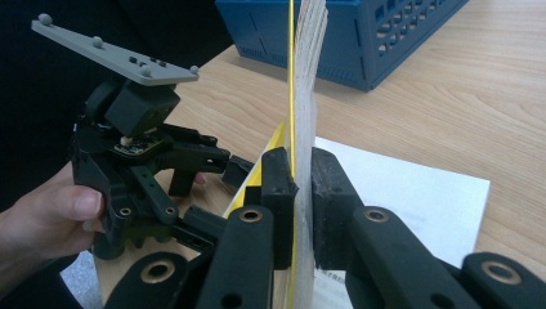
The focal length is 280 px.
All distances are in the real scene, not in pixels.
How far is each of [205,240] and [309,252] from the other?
92mm

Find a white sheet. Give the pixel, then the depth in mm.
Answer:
[414,187], 190 mm

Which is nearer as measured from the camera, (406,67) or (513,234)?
(513,234)

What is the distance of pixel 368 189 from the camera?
20.0 centimetres

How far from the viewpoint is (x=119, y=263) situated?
244mm

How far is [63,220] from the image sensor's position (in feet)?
0.610

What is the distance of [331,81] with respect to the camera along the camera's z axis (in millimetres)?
316

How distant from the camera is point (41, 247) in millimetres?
201

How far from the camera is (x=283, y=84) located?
1.147 ft

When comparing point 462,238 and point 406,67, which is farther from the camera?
point 406,67

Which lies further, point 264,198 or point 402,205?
point 402,205

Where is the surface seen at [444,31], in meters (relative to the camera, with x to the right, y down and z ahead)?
(0.190, -0.136, 0.307)

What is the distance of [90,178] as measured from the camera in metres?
0.174

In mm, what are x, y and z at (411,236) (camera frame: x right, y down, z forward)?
(31, 18, 62)

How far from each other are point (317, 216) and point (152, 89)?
154 millimetres

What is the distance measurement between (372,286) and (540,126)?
0.215m

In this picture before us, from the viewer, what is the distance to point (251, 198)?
0.290 feet

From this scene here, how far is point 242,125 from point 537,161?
251 millimetres
